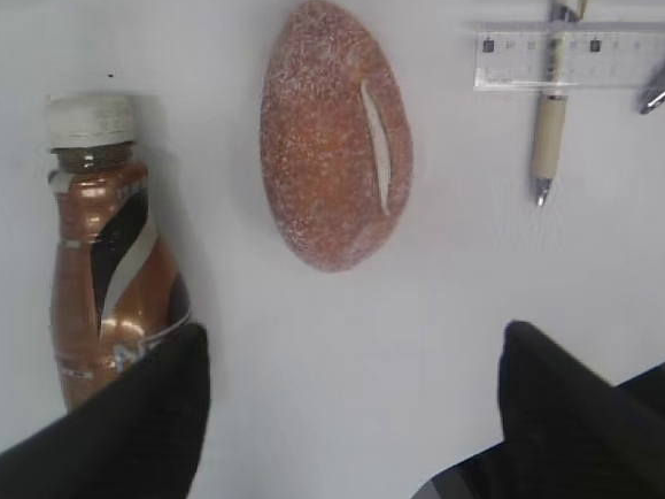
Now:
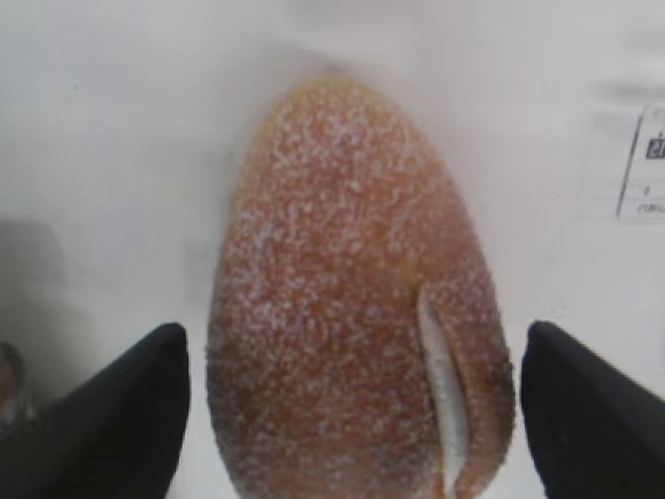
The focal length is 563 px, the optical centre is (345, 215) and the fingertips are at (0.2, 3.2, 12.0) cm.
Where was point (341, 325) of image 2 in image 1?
[325, 87]
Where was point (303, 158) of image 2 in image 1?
[306, 24]
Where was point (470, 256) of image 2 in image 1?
[385, 68]
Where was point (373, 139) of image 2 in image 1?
[338, 19]
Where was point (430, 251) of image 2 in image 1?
[365, 62]
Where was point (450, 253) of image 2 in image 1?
[375, 64]
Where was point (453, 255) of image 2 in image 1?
[376, 65]
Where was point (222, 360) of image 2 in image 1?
[270, 114]
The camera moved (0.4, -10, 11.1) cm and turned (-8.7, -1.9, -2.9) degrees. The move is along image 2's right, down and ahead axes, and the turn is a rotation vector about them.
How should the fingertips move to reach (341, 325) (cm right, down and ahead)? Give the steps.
Match in image 1: (325, 87)
Lens distortion: small
Without the rotation = (325, 87) rotated by (8.7, 1.9, 2.9) degrees = (352, -7)
Parallax in y = -7 - 325 = -332 px
Pixels from centre = -7 - 215 = -222 px
Depth = (focal length * move down - pixels from centre * move ahead) / parallax = (563 * (-10) - (-222) * 11.1) / (-332) = (-5630 - (-2464.2)) / (-332) = -3165.8 / (-332) = 9.5 cm
Right of the camera = (x - centre x) * depth / focal length = (341 - 345) * 9.5 / 563 = -0.1 cm
Down from the camera = (y - centre y) * depth / focal length = (325 - 215) * 9.5 / 563 = 1.9 cm
Offset = (right, down, depth) - fingertips = (-0.1, 1.9, 9.5) - (0.2, 3.2, 12.0) = (-0.3, -1.3, -2.5) cm
Between the fingers? no
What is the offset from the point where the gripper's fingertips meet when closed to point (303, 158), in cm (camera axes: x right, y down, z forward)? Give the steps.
Match in image 1: (306, 24)
Lens distortion: small
Without the rotation = (306, 24) rotated by (8.7, 1.9, 2.9) degrees = (335, -78)
Parallax in y = -78 - 158 = -236 px
Pixels from centre = -78 - 215 = -293 px
Depth = (focal length * move down - pixels from centre * move ahead) / parallax = (563 * (-10) - (-293) * 11.1) / (-236) = (-5630 - (-3252.3)) / (-236) = -2377.7 / (-236) = 10.1 cm
Right of the camera = (x - centre x) * depth / focal length = (303 - 345) * 10.1 / 563 = -0.8 cm
Down from the camera = (y - centre y) * depth / focal length = (158 - 215) * 10.1 / 563 = -1.0 cm
Offset = (right, down, depth) - fingertips = (-0.8, -1.0, 10.1) - (0.2, 3.2, 12.0) = (-1.0, -4.2, -1.9) cm
Between the fingers? no
